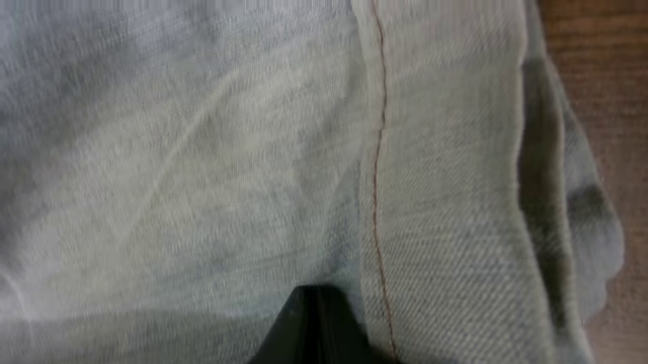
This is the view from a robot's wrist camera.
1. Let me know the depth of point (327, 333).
Approximately 6.6 cm.
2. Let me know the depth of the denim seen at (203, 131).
Approximately 9.5 cm.
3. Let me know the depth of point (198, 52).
Approximately 9.2 cm.
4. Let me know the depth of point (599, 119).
Approximately 8.5 cm.
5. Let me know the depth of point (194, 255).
Approximately 10.0 cm.
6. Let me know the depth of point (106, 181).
Approximately 10.0 cm.
